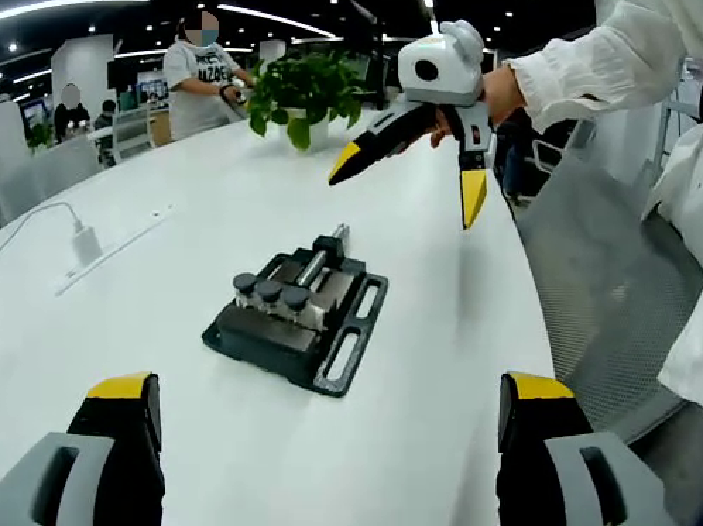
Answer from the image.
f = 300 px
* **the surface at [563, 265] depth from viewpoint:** 32 cm
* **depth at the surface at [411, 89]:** 26 cm
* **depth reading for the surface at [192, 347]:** 24 cm
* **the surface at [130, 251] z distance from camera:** 35 cm
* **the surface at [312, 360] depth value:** 21 cm
